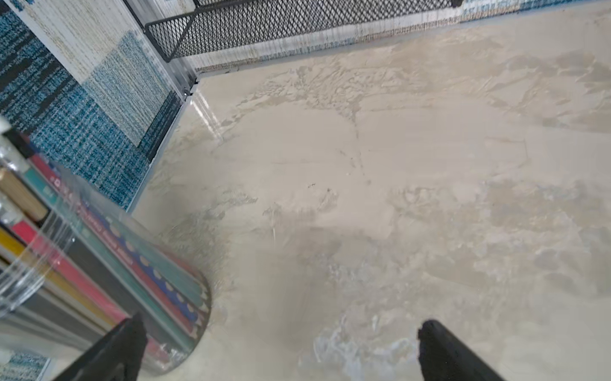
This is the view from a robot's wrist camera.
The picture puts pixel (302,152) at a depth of 31 centimeters.
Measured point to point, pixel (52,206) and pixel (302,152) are 22 centimeters apart.
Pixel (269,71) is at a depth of 42 centimeters.
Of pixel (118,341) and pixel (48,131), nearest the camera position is pixel (118,341).
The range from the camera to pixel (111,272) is 16 centimeters.
